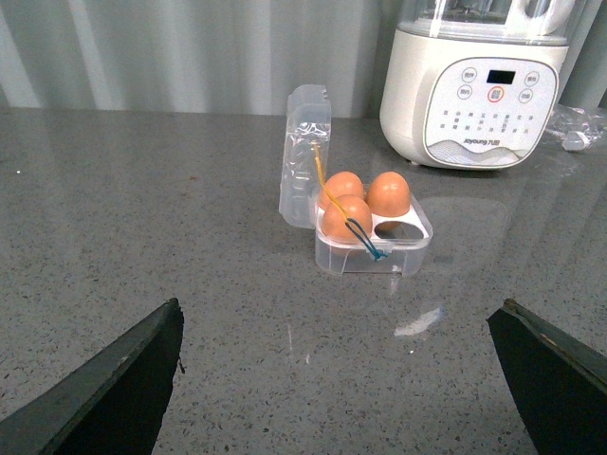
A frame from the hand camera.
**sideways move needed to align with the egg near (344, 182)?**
29 millimetres to the right.

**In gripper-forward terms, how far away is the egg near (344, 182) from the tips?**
Around 241 millimetres forward.

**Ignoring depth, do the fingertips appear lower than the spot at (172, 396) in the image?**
No.

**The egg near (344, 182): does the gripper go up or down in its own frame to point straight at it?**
Go down.

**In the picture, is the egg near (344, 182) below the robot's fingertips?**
No.

